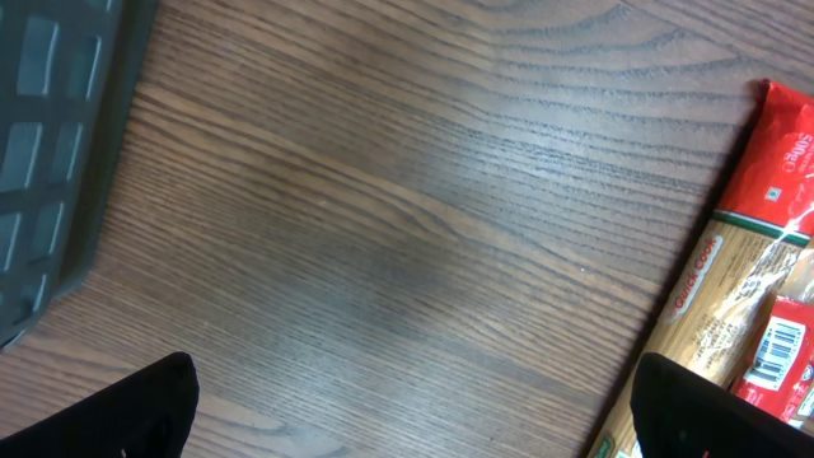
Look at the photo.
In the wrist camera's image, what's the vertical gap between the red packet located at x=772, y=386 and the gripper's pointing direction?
I'd say 75mm down.
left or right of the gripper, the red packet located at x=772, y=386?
It's right for the red packet located at x=772, y=386.
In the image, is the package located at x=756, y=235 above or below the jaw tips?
The package located at x=756, y=235 appears above the jaw tips in the image.
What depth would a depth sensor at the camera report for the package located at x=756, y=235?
About 196mm.
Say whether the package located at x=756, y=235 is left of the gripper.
No
